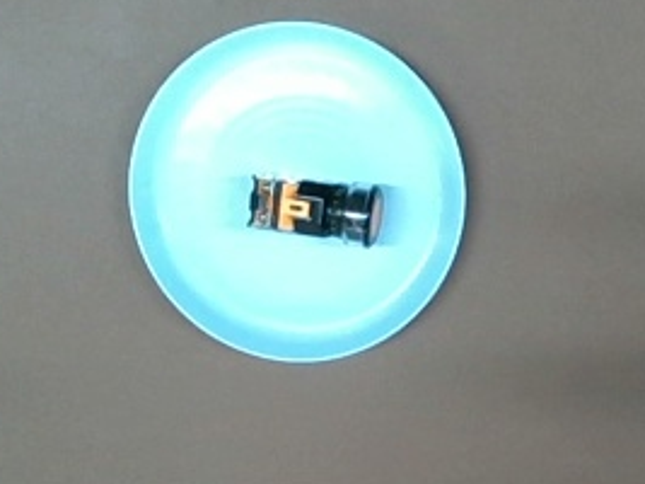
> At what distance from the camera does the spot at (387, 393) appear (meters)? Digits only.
0.55
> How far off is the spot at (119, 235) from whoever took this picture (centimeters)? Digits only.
56
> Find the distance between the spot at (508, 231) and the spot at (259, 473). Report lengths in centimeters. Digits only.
21
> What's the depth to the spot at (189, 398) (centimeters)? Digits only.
57
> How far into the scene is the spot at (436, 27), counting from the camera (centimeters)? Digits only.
52
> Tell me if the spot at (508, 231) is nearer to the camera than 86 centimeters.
Yes.
